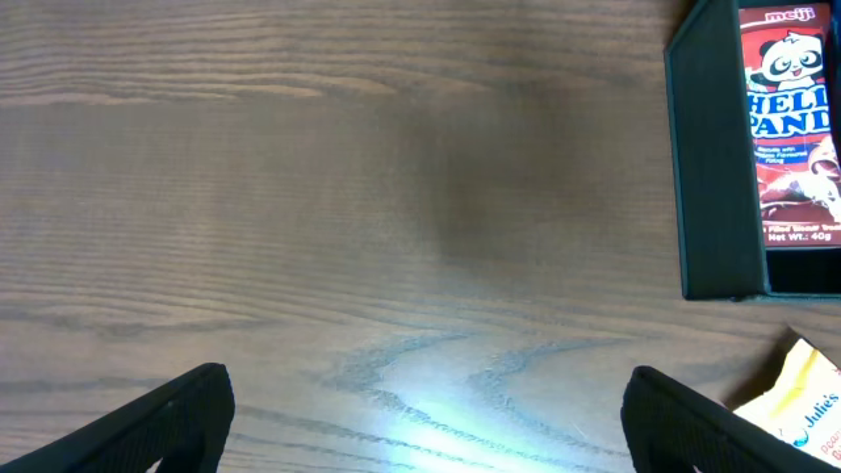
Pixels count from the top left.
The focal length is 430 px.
Prompt: How far is it from the fingertips to the yellow packet @ (795, 411)?
Response: About 27.5 cm.

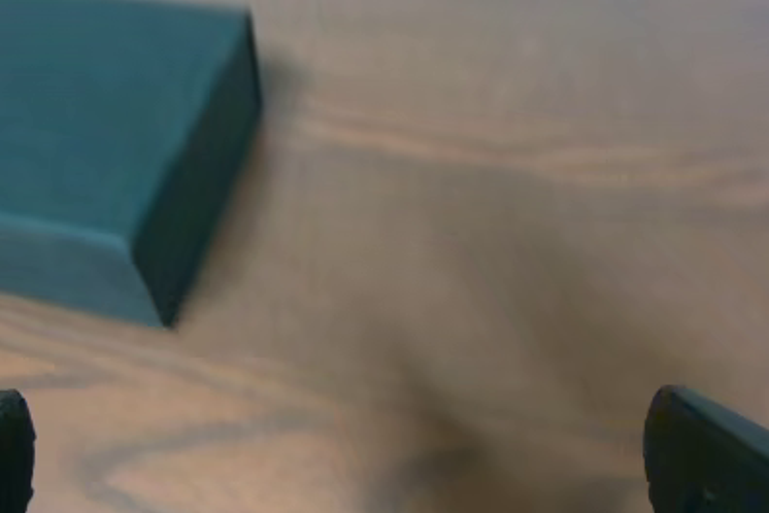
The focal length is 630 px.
Prompt: How far is it from the fingertips to the box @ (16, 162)?
Response: About 25.9 cm.

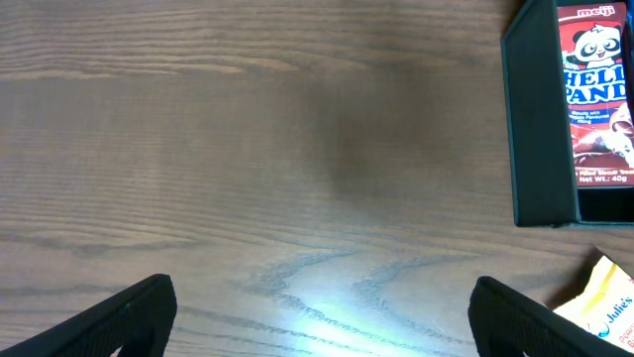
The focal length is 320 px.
Prompt: How far is it from the fingertips to the yellow packet @ (599, 310)?
Response: About 27.5 cm.

